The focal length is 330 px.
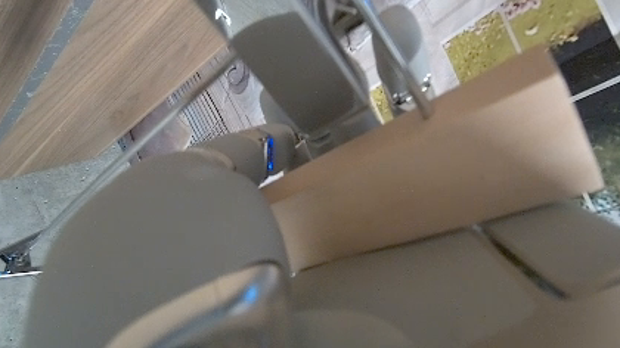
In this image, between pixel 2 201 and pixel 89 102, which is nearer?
pixel 89 102

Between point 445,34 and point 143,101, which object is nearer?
point 445,34

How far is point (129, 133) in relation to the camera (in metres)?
0.79

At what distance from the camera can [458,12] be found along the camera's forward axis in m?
0.40

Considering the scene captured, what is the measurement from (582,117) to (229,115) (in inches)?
21.79

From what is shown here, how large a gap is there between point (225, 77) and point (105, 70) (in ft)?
0.67

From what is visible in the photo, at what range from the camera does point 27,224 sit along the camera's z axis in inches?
28.51

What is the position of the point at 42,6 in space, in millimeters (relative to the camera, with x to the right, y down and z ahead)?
(-253, -147, 321)

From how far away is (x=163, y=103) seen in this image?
71.3 cm

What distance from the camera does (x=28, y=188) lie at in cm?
74.4

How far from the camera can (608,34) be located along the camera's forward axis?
0.31 metres

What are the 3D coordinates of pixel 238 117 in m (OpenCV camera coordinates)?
(-0.138, -0.103, 0.647)

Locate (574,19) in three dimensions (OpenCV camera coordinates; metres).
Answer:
(0.276, -0.147, 0.325)

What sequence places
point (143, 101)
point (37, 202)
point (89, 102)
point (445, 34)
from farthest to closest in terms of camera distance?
point (37, 202) > point (143, 101) > point (89, 102) > point (445, 34)

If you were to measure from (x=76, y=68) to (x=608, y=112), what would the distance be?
2.057ft

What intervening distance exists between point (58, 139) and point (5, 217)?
211mm

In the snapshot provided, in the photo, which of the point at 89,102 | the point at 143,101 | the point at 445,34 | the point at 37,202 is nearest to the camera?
the point at 445,34

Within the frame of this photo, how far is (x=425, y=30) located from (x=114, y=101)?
52.7 cm

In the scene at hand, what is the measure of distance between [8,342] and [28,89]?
19.33 inches

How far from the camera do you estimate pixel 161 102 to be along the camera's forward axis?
70.5 cm

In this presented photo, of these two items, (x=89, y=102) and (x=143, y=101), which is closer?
(x=89, y=102)

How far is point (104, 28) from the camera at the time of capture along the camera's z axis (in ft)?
1.28

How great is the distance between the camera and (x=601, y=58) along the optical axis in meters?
0.32
